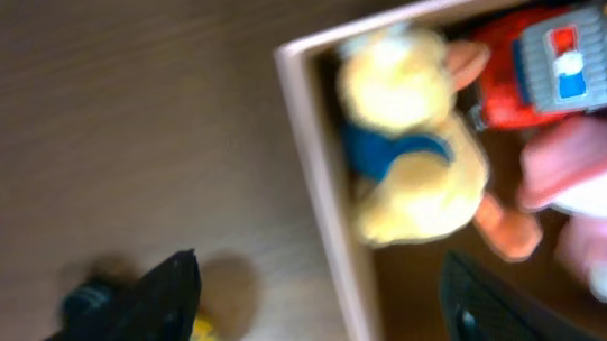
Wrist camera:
[INFO] the yellow plush duck seen at x=414, y=151 horizontal side vs hand: Right.
[INFO] forward gap from the fingertips along the tool axis to the yellow plush duck seen at x=414, y=151: 2.4 inches.
